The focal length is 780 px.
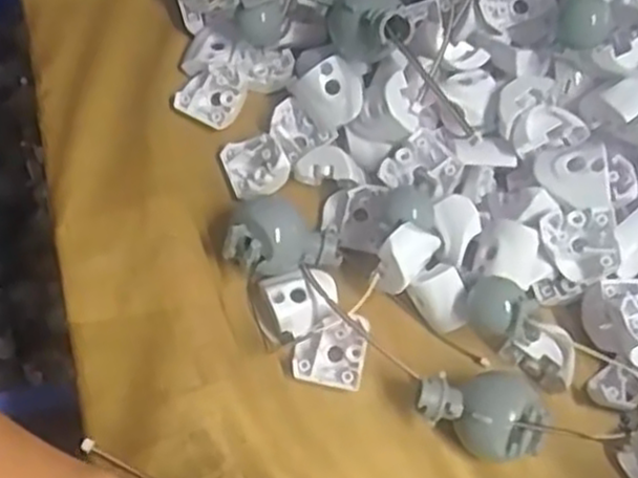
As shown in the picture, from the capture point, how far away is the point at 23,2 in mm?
434

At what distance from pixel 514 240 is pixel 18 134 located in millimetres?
437

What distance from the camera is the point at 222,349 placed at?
0.348 m

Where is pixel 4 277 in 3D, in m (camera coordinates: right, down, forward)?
(-0.246, 0.030, 0.601)

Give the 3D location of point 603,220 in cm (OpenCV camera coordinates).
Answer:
(13.0, -0.8, 36.5)

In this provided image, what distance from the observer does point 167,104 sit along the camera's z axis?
16.11 inches

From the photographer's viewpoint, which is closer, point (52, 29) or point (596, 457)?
point (596, 457)

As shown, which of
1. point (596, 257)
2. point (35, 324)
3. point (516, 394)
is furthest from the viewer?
point (35, 324)

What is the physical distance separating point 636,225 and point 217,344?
20.1 centimetres

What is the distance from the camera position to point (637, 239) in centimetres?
37.0

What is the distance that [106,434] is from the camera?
0.330 meters

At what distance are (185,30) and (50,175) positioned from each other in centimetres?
10.9

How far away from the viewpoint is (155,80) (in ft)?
1.368

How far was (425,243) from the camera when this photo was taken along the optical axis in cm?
34.5

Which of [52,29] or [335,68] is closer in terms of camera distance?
[335,68]

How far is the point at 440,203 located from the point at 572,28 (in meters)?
0.098

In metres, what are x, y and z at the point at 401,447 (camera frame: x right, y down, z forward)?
(0.036, 0.090, 0.341)

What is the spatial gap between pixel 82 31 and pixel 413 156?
19.9 centimetres

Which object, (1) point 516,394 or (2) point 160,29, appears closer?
(1) point 516,394

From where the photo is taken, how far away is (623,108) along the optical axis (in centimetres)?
35.8

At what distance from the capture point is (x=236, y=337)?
35.3cm

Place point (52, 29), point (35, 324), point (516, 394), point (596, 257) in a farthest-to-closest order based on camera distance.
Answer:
point (35, 324), point (52, 29), point (596, 257), point (516, 394)

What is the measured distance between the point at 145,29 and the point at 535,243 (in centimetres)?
24.2
